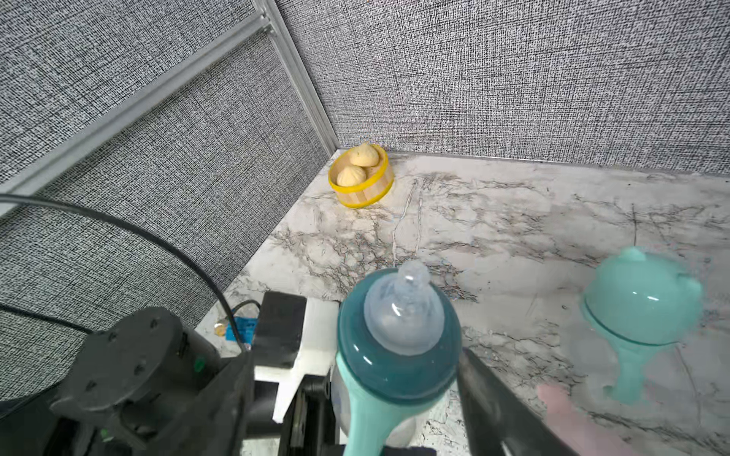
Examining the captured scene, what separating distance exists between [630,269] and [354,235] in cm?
46.3

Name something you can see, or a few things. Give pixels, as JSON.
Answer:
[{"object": "teal collar", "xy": [394, 367]}]

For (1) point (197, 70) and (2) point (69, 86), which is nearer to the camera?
(2) point (69, 86)

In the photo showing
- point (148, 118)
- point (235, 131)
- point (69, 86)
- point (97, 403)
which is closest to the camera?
point (97, 403)

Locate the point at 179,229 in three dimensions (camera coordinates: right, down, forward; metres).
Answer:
(-0.424, 0.018, 0.616)

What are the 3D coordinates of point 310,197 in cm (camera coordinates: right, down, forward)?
(-13.8, -6.9, 78.0)

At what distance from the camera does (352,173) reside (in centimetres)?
64.7

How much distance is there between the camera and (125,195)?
1.742ft

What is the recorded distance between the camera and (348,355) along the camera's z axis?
11.5 cm

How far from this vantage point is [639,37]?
1.178 ft

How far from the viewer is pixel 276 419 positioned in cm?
17.4

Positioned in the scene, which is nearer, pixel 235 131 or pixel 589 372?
pixel 589 372

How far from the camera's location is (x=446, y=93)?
0.57 m

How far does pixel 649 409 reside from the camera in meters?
0.28

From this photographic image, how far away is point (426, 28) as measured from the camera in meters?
0.51

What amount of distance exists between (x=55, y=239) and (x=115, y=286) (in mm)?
129

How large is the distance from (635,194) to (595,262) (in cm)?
15.2

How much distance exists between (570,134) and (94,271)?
0.96 metres
